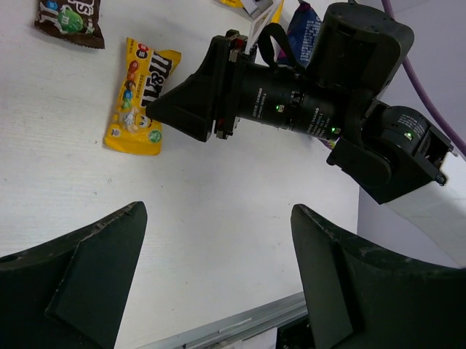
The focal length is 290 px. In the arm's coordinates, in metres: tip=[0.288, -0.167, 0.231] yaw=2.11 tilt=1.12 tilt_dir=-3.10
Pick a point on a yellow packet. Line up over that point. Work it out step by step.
Yellow packet: at (133, 134)
Where the gripper would land: (84, 197)
Offset right in the image: about 0.046 m
Offset up in the image: about 0.071 m
Image right, in the arm's axes = (cos(yaw), sin(yaw)) = (cos(2.11), sin(2.11)) = (-0.513, 0.858)
Image up, in the arm's axes = (-sin(yaw), cos(yaw)) = (-0.858, -0.513)
Move = offset right * image right + offset up * image up = 0.046 * (-0.513, 0.858) + 0.071 * (-0.858, -0.513) = (-0.085, 0.003) m
New position = tip + move = (0.288, -0.167) + (-0.085, 0.003) = (0.203, -0.164) m
Distance to move = sqrt((-0.085)^2 + 0.003^2) = 0.085 m
Lined up before moving (within 0.02 m)? 0.085 >= 0.02, so no
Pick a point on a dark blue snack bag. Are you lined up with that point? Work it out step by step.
Dark blue snack bag: at (304, 25)
Where the gripper would land: (84, 197)
Offset right in the image: about 0.320 m
Offset up in the image: about 0.282 m
Image right, in the arm's axes = (cos(yaw), sin(yaw)) = (cos(2.11), sin(2.11)) = (-0.513, 0.858)
Image up, in the arm's axes = (-sin(yaw), cos(yaw)) = (-0.858, -0.513)
Move = offset right * image right + offset up * image up = 0.320 * (-0.513, 0.858) + 0.282 * (-0.858, -0.513) = (-0.406, 0.130) m
New position = tip + move = (0.288, -0.167) + (-0.406, 0.130) = (-0.118, -0.037) m
Distance to move = sqrt((-0.406)^2 + 0.130^2) = 0.426 m
Lined up (within 0.02 m)? 0.426 >= 0.02, so no
